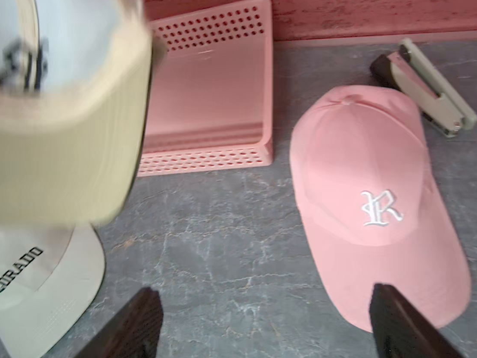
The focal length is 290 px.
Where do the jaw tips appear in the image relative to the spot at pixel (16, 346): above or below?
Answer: above
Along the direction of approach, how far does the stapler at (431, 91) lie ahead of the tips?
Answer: 31.8 centimeters
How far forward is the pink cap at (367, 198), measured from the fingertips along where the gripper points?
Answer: 17.9 centimeters
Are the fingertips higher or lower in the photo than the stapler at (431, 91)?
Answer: lower
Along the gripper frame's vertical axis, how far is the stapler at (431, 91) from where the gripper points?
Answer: 3.4 centimeters down
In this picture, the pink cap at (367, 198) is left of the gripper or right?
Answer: right
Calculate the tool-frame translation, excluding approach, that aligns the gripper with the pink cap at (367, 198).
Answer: 10.6 centimeters right, then 9.6 centimeters down
